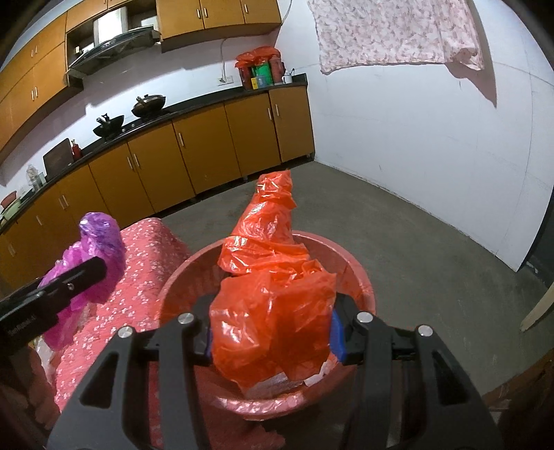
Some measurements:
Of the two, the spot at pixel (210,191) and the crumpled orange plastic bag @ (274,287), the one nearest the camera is the crumpled orange plastic bag @ (274,287).
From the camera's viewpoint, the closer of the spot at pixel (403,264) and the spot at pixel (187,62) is the spot at pixel (403,264).
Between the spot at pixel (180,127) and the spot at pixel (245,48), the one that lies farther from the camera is the spot at pixel (245,48).
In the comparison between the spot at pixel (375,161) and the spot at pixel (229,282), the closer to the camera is the spot at pixel (229,282).
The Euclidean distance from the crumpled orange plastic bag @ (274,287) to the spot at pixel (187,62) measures 2.3 meters.
